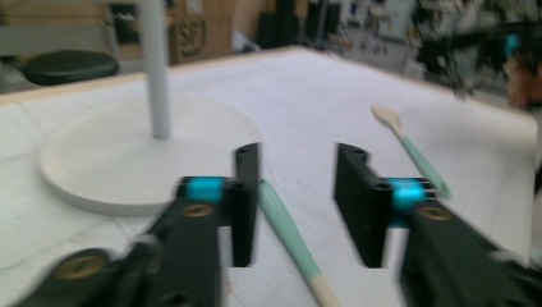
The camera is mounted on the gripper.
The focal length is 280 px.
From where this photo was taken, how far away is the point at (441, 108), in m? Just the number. 0.477
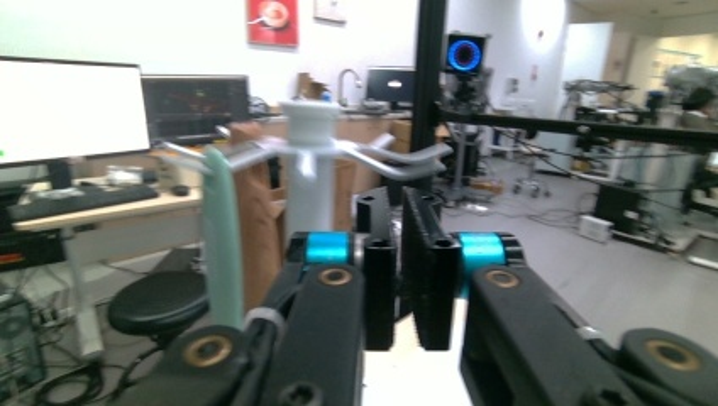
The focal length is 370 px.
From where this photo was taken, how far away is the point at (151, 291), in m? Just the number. 1.158
